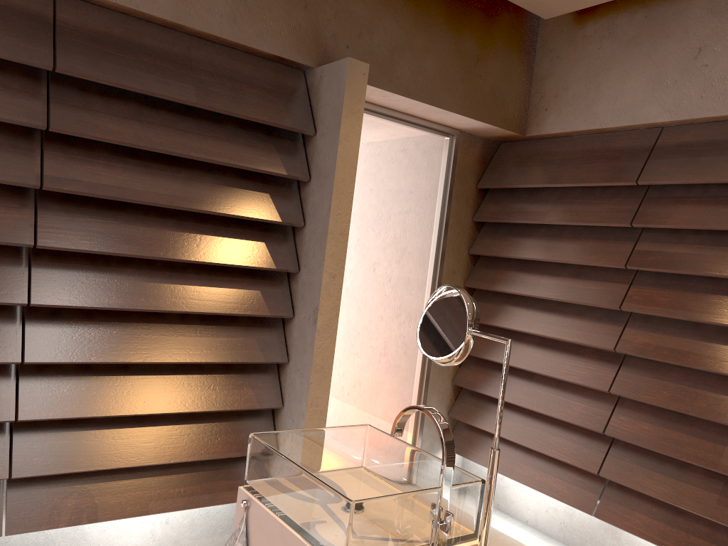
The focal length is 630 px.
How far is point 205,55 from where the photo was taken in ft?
7.90

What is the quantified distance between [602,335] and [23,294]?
238cm

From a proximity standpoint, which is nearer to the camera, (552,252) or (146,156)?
(146,156)

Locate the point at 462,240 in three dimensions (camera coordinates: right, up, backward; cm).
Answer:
(56, 18, -359)

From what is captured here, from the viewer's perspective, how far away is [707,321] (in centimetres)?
253

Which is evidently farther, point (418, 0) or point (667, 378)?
point (418, 0)

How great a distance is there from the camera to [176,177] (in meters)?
2.33

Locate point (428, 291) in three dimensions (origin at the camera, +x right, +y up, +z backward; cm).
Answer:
(36, -10, -351)

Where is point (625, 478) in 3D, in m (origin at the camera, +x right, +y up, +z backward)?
(1.14, -0.90, -2.76)

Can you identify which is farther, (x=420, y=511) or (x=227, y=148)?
(x=227, y=148)

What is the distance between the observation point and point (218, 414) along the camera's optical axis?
8.33ft

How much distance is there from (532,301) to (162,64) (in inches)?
84.0

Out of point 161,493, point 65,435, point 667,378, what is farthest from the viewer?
point 667,378

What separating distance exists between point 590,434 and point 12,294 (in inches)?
98.4

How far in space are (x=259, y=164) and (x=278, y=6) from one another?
2.13 ft

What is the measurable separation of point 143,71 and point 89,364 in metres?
1.05

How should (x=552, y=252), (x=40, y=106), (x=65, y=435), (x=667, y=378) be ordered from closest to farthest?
(x=40, y=106)
(x=65, y=435)
(x=667, y=378)
(x=552, y=252)

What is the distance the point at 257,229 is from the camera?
256cm

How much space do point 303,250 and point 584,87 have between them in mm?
1694

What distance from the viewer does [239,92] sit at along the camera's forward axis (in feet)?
7.98

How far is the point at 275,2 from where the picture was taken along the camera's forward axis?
2.51m

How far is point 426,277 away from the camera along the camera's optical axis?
3.49m

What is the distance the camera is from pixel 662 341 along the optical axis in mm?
2703
